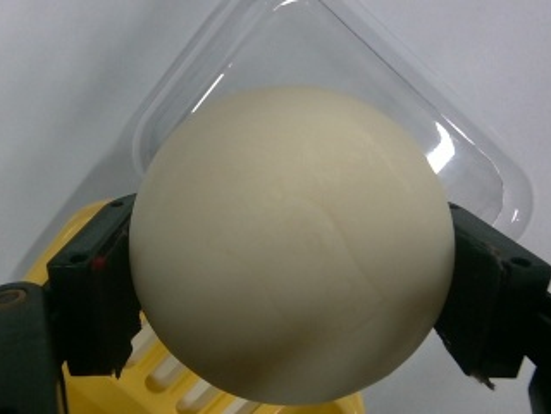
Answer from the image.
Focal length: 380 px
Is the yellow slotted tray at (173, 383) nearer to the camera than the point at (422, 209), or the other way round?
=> point at (422, 209)
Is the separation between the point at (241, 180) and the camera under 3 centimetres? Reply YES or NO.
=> NO
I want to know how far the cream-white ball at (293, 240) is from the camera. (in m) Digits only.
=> 0.069
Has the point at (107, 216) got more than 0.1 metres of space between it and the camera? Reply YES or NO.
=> NO
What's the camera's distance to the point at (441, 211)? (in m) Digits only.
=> 0.078
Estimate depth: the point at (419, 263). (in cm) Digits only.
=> 7.5
